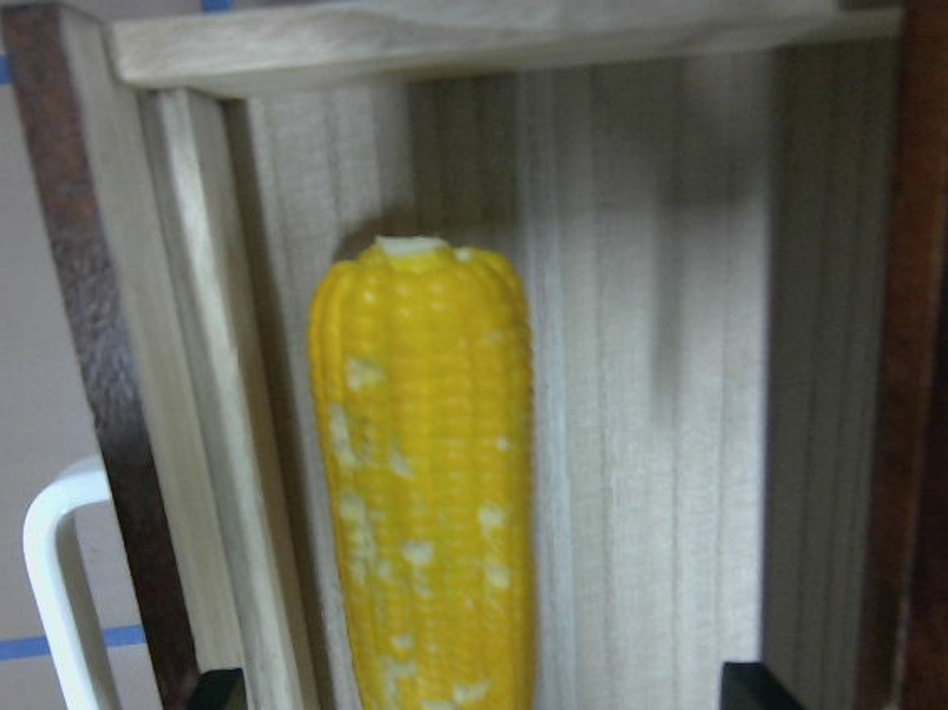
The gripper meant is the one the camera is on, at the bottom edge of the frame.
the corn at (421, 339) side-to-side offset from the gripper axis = left 12 millimetres
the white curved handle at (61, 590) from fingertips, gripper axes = left 93 millimetres / up 14 millimetres / forward 15 millimetres
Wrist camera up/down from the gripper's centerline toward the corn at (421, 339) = up
